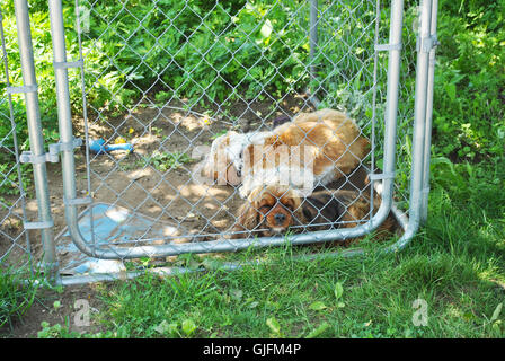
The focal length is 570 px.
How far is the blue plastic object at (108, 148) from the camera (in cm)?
432.8
